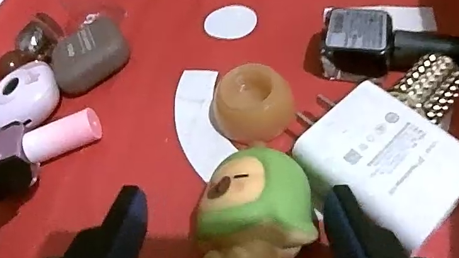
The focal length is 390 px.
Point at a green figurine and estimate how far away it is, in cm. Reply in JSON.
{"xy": [255, 207], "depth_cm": 11.1}
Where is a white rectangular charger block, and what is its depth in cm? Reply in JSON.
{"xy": [408, 173], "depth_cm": 11.6}
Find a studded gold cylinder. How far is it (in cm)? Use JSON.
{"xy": [429, 88], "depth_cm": 14.0}
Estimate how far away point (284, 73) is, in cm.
19.4
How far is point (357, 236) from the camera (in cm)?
8.7
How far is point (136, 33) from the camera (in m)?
0.246
